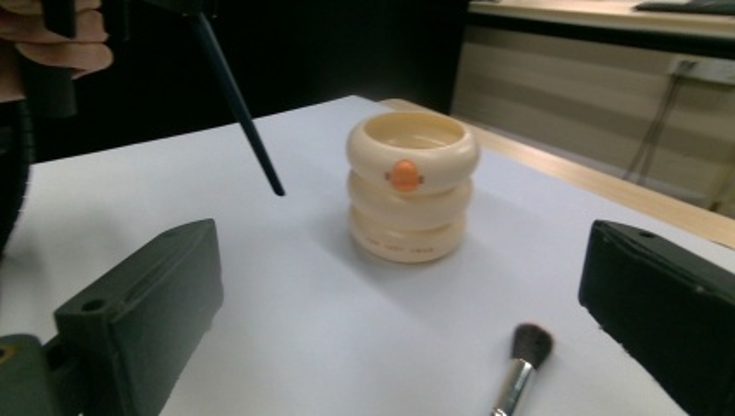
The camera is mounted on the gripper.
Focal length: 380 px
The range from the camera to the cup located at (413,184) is 253mm.
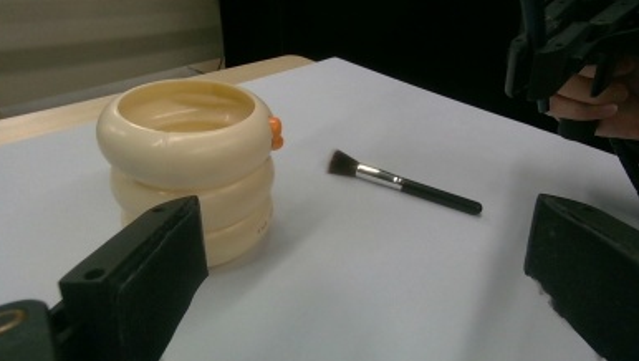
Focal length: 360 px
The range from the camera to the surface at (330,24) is 1265mm.
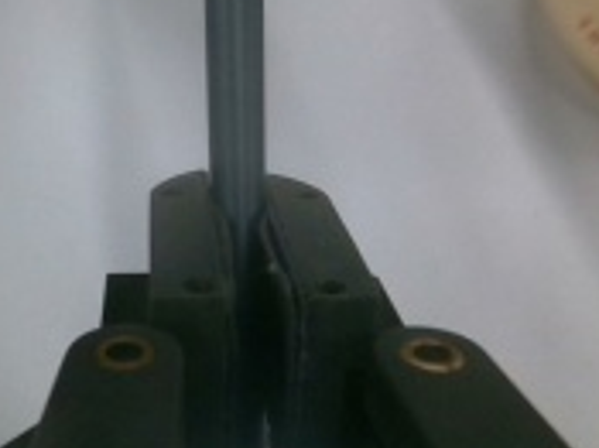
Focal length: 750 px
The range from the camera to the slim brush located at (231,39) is 88mm.
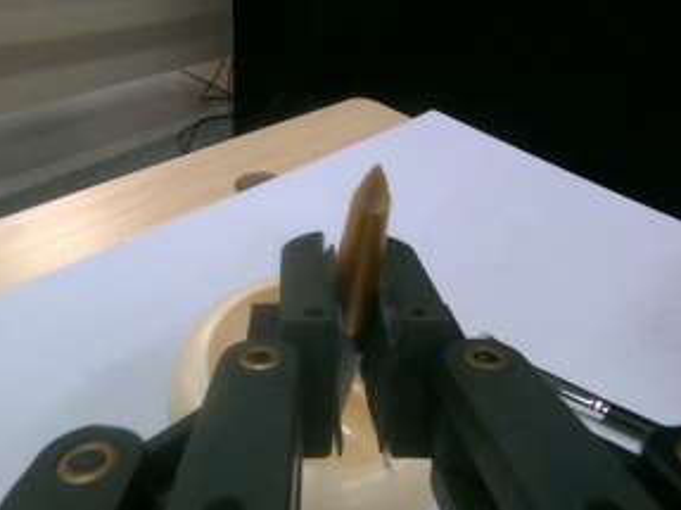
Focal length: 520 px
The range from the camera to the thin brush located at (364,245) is 85mm.
